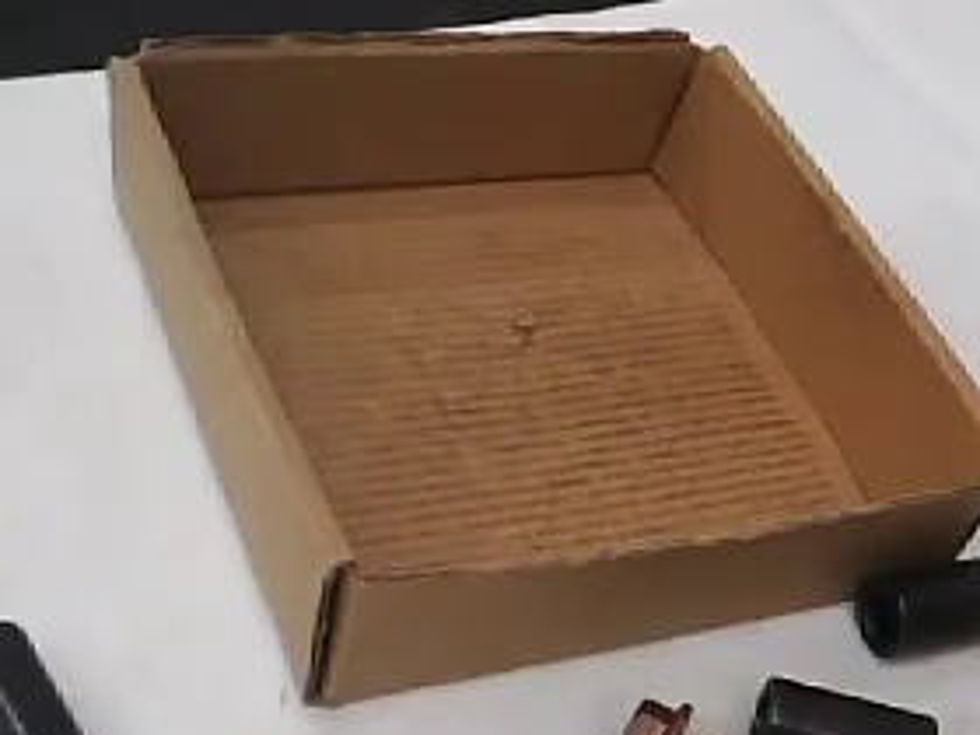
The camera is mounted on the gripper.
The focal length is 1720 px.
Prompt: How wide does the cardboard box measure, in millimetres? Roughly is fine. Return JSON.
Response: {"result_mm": 159}

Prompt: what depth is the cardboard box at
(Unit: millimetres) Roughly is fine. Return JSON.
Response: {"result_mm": 327}

